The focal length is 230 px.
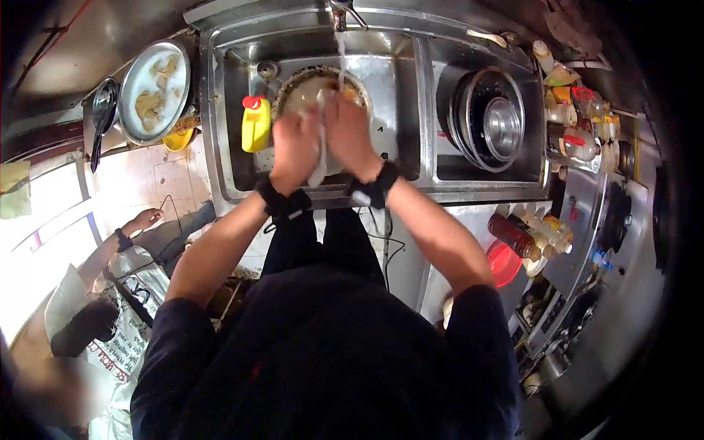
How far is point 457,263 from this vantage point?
281mm

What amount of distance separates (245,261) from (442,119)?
144.6 centimetres

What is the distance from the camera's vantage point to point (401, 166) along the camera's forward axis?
673 mm

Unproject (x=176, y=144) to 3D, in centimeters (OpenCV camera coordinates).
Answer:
(-82.9, -40.5, 98.5)

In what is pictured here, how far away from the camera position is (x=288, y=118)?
286mm

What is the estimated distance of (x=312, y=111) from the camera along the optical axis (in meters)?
0.285

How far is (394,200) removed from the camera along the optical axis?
297mm

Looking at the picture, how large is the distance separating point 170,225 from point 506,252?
131.9 cm

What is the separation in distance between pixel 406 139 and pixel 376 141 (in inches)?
4.04

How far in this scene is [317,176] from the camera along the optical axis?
0.320 m

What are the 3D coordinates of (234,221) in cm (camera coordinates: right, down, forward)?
(-13.2, 0.5, 29.9)

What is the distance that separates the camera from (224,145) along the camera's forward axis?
519 mm

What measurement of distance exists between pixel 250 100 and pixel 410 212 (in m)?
0.417

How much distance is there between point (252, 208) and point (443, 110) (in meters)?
0.701

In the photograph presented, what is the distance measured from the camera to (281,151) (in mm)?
293

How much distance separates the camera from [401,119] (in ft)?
2.166

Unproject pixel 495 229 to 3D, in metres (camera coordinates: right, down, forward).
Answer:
(0.542, 0.036, 0.580)

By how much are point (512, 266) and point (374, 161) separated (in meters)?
0.784
